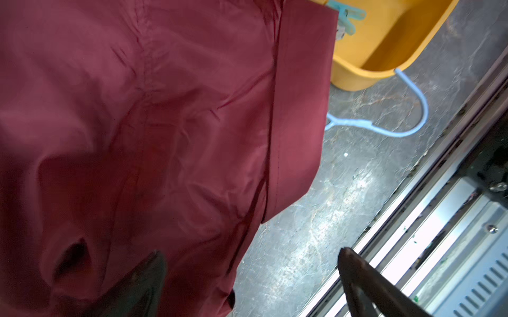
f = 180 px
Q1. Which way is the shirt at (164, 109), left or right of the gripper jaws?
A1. left

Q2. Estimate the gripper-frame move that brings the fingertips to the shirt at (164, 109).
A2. left by 2.7 inches / up by 2.2 inches / forward by 3.1 inches

